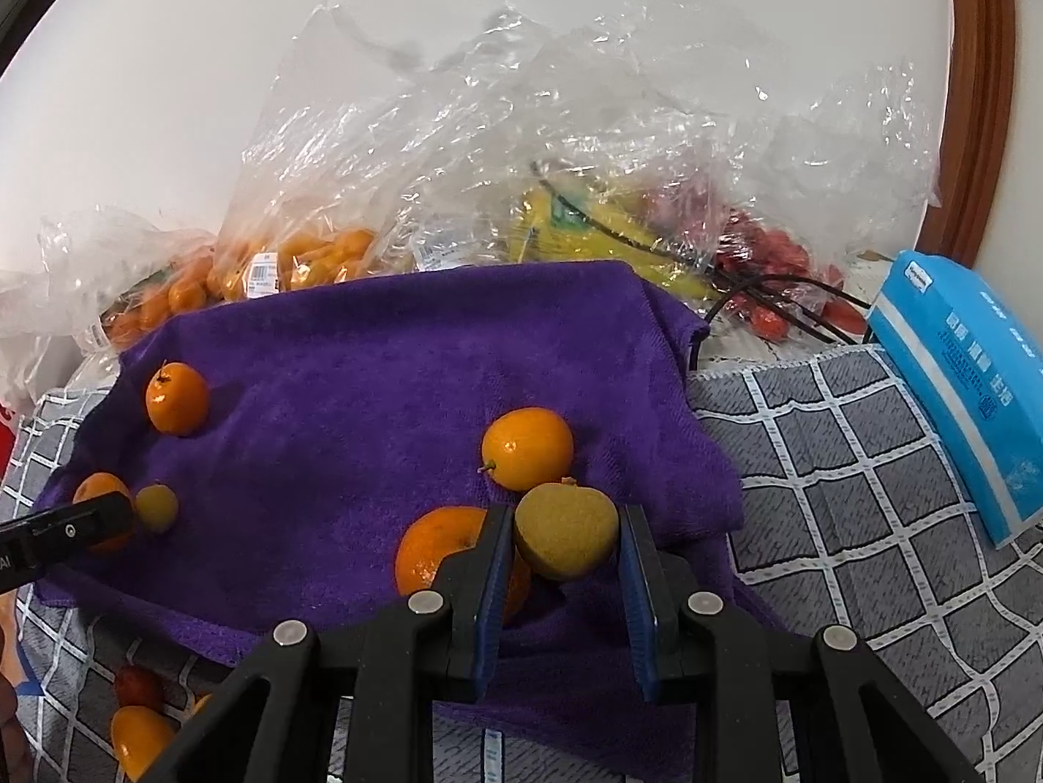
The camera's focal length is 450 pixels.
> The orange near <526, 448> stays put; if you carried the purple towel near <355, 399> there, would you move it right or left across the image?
Right.
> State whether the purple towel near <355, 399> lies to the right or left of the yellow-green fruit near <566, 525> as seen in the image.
Left.
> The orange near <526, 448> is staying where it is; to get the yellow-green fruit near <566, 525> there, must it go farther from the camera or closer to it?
Farther.
